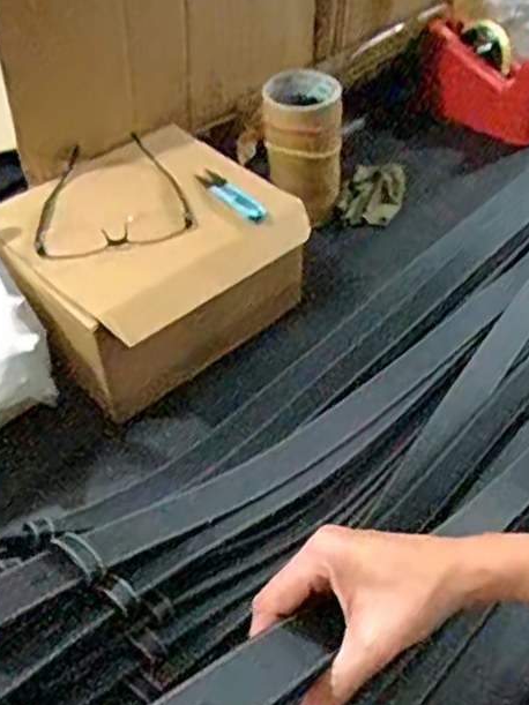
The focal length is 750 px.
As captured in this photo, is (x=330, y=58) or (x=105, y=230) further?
(x=330, y=58)

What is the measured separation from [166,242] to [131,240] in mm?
30

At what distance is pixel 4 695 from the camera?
0.396m

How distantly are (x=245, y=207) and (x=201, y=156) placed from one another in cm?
10.9

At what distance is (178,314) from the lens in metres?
0.633

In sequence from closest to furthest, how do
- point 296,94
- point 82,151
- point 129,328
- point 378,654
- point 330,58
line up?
point 378,654, point 129,328, point 82,151, point 296,94, point 330,58

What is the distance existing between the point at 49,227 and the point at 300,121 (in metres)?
0.279

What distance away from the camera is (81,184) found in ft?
2.279

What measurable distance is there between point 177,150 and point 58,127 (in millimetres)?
112

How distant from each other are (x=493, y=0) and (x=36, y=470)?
893 mm

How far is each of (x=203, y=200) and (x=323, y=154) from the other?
16.4cm

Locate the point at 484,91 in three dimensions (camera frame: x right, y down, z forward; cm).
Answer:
(29.1, -34.4, 99.8)

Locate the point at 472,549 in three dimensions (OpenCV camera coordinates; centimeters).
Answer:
(10.9, 10.3, 38.3)

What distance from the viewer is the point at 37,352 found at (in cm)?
61.7

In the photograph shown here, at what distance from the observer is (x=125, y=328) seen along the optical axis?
0.596 m

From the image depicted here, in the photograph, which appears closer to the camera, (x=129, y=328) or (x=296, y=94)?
(x=129, y=328)

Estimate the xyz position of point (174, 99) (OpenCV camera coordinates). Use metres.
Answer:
(-0.089, -0.252, 0.764)

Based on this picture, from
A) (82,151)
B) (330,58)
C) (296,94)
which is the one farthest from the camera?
(330,58)

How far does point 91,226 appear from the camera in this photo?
0.642 m

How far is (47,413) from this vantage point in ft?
2.031

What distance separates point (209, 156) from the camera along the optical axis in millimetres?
745

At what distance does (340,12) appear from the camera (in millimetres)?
904

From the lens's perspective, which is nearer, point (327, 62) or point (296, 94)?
point (296, 94)
